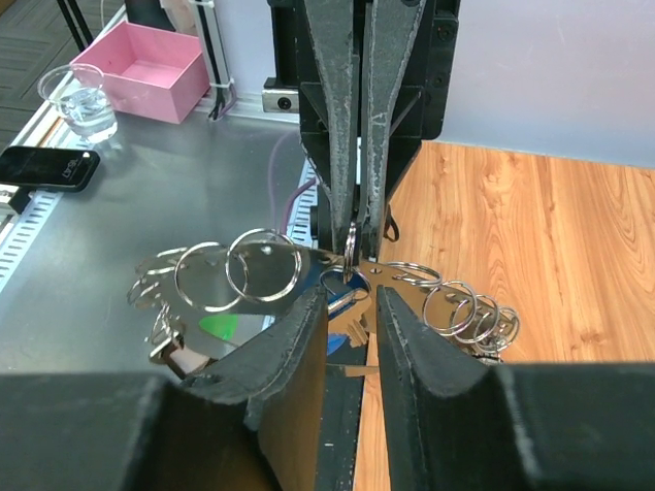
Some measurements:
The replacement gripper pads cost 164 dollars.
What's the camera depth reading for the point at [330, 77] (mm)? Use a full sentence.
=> The camera's distance to the point at [330, 77] comes out to 132 mm.
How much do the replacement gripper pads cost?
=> The replacement gripper pads cost 164 dollars.
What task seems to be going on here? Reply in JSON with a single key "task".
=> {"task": "handling a bunch of keys and metal rings with two grippers"}
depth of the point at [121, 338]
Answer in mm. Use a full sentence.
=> From the viewpoint of this photo, the point at [121, 338] is 547 mm away.
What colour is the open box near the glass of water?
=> The open box is pink.
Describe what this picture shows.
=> Two robot grippers are at a bunch of metal rings and keys above a workspace, with a phone, a clear cup and an open box off to the left.
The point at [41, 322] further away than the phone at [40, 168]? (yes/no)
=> No
